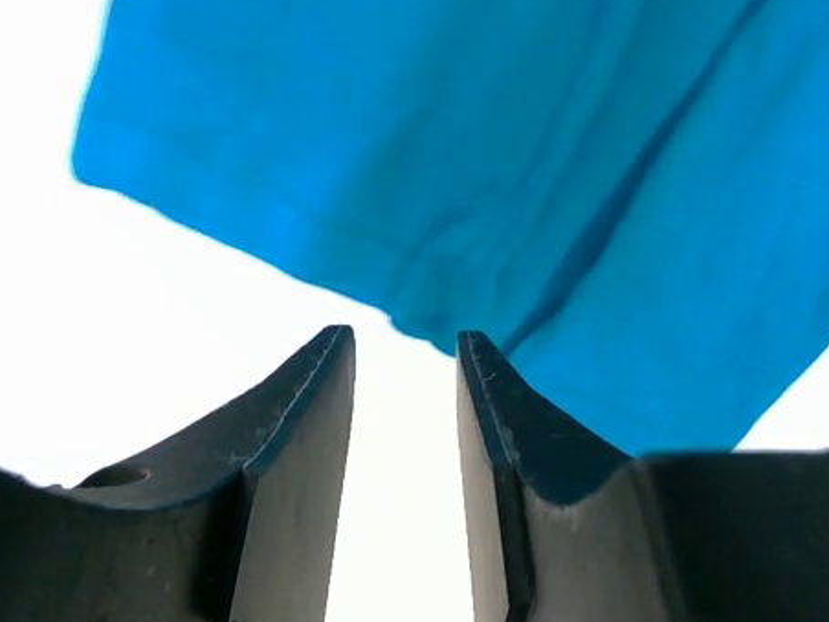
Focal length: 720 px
### need to line the fingers up with the teal-blue cloth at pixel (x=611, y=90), which way, left or right?
right

### Forward distance along the tool axis, fingertips to the teal-blue cloth (cm)? Just the number.
7.3

